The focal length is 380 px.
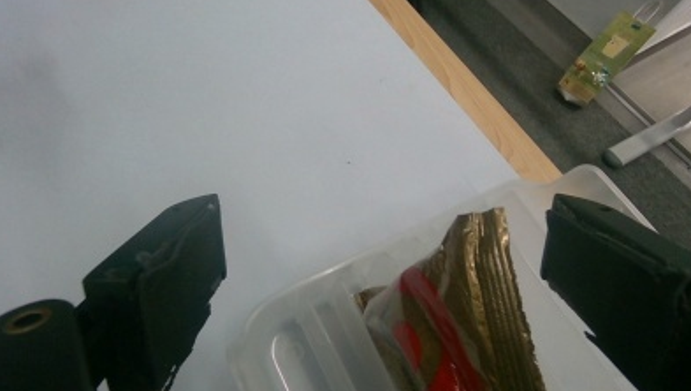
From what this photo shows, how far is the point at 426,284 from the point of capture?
0.341 ft

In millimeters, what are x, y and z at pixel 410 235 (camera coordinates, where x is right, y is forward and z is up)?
(39, 230, -24)

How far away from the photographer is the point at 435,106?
0.360 meters

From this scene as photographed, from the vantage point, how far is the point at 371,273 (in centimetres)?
22.2

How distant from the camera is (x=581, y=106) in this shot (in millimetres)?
1311

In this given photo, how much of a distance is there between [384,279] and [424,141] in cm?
16.0

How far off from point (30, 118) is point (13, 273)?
4.90 inches

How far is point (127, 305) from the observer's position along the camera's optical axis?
6.2 cm

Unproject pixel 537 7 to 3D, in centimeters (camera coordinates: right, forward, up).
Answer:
(73.5, 143.6, 71.8)

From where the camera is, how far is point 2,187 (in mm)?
270

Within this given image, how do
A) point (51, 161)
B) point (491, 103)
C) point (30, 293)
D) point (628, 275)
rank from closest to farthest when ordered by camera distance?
point (628, 275), point (30, 293), point (51, 161), point (491, 103)

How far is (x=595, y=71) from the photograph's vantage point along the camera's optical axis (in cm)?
119.1

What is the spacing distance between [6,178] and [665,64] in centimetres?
200.4

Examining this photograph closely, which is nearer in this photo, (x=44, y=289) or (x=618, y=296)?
(x=618, y=296)

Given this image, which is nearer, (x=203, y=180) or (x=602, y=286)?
(x=602, y=286)

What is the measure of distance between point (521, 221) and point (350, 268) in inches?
5.43

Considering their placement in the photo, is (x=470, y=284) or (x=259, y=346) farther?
(x=259, y=346)

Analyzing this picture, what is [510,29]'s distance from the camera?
4.735 feet

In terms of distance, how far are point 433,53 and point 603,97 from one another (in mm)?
1265

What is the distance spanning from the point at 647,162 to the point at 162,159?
1485 mm

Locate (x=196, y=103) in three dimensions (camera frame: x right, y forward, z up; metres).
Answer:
(-0.127, 0.325, 0.079)

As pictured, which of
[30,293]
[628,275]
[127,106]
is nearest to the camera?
[628,275]

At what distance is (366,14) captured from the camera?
1.329 ft
